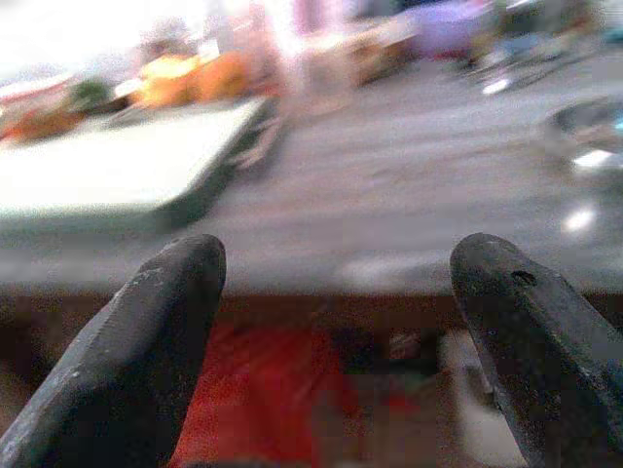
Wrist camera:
### Find the depth of point x=289, y=16.
42.1 centimeters

### Determine whether point x=294, y=71 is located at a distance greater than 90 centimeters from the camera. Return a boolean.
false

### Give me the depth of point x=310, y=36.
42.2 centimeters

### Say whether point x=463, y=254 is located less than 6 centimeters from the camera that shot this. Return a boolean.
false

### Tell me the distance between point x=310, y=36 and point x=289, y=16.
3.1 centimeters

### Tell me how far into the scene point x=391, y=40 sits, measured from the camera.
51.5 centimeters

### How far does the camera sit from point x=372, y=156?
31.9 centimeters

### Depth reading at point x=425, y=245?
21.4 centimeters

